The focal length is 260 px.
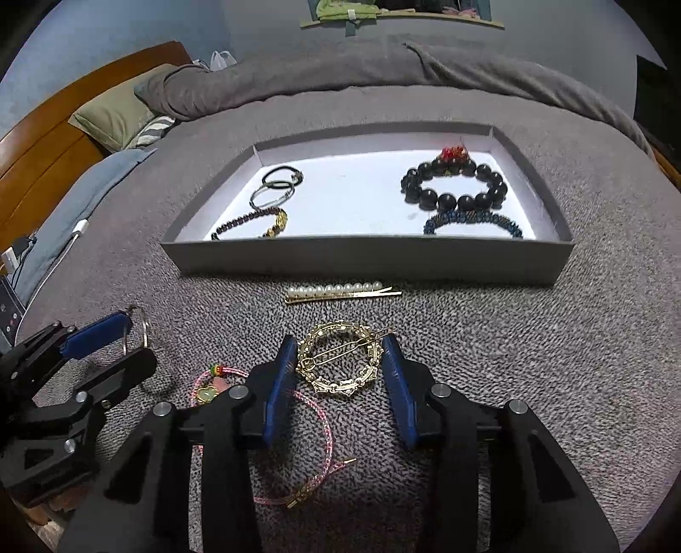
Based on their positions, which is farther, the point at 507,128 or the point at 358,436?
the point at 507,128

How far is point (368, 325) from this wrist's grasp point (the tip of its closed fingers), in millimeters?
21

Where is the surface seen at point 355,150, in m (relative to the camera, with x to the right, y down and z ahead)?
(0.021, -0.147, 0.275)

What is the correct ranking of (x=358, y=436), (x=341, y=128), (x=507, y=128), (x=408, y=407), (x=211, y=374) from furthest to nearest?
1. (x=507, y=128)
2. (x=341, y=128)
3. (x=211, y=374)
4. (x=358, y=436)
5. (x=408, y=407)

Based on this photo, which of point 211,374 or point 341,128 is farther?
point 341,128

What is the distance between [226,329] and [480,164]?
246 mm

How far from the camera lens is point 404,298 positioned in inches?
5.70

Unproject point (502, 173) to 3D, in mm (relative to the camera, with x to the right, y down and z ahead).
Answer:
(161, -104, 205)

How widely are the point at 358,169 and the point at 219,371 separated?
8.73 inches

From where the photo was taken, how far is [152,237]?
0.263 m

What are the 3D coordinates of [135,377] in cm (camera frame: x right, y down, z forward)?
(-10.4, 5.1, 9.9)

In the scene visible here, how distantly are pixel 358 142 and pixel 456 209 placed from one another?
15.2 centimetres

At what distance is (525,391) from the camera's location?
9.3cm

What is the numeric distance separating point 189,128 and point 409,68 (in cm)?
69.9

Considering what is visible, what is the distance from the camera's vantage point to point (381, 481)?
83 millimetres

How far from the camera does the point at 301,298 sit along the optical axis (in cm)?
15.5

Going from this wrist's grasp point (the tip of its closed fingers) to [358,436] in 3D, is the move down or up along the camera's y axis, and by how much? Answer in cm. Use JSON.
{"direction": "down", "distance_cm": 3.2}

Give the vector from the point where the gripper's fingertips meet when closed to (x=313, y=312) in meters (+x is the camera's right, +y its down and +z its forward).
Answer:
(-0.015, -0.017, 0.022)

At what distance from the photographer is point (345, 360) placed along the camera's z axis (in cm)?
12.7

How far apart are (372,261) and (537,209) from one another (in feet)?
0.446

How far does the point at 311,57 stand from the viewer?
57.9 cm

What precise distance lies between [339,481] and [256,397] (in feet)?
0.175

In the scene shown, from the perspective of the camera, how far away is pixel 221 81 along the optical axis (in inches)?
27.48

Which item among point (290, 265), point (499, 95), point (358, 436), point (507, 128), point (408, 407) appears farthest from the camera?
point (499, 95)

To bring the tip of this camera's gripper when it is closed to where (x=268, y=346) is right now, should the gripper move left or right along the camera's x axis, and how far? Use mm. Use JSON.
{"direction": "left", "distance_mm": 39}

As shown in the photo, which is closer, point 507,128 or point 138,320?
point 138,320

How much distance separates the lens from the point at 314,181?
0.254 meters
